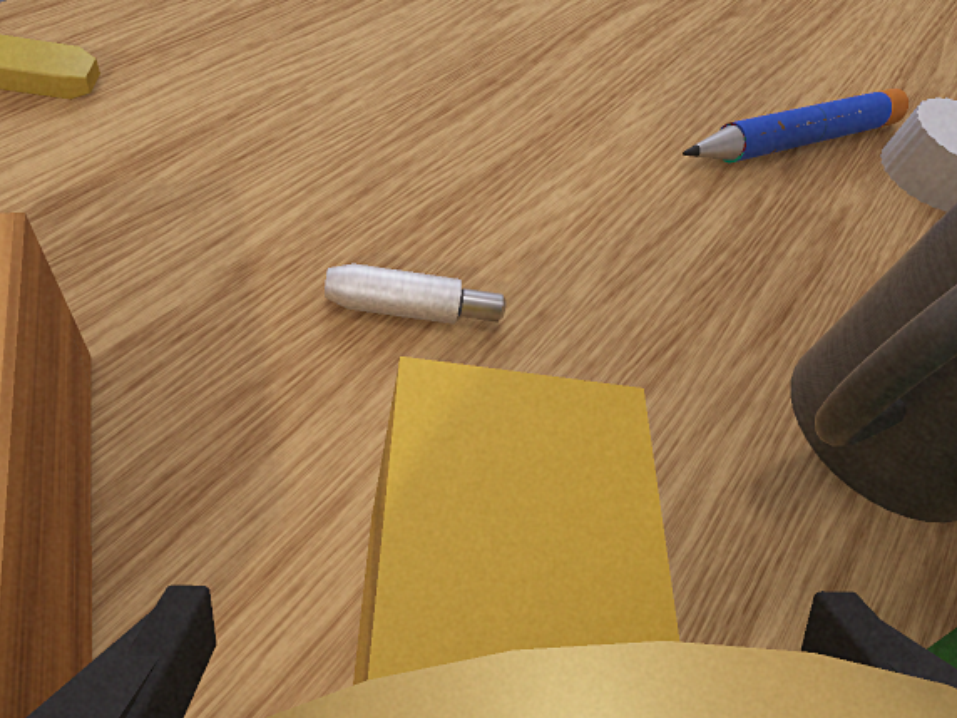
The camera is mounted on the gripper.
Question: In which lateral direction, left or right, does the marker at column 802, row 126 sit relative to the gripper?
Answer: right

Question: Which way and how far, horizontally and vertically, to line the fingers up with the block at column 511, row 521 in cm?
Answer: 0.1 cm right; 0.7 cm up

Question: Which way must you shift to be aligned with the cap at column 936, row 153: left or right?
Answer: right

